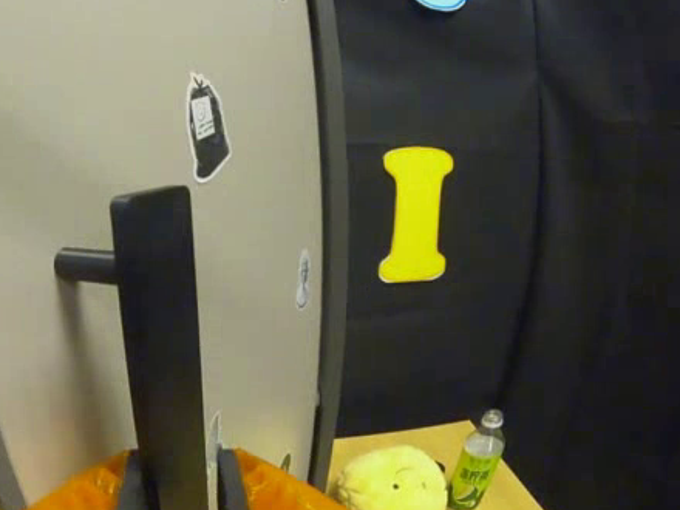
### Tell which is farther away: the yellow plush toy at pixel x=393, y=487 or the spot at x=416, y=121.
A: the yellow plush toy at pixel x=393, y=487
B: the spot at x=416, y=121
B

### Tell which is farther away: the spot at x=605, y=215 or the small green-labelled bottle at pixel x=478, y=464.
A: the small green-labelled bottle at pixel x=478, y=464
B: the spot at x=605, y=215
B

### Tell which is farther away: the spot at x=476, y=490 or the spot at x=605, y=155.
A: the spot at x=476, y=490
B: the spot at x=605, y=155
B

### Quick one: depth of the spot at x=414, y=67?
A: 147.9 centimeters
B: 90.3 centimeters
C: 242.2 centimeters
B

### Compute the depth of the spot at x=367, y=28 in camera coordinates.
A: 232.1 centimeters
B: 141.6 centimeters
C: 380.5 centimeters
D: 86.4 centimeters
D

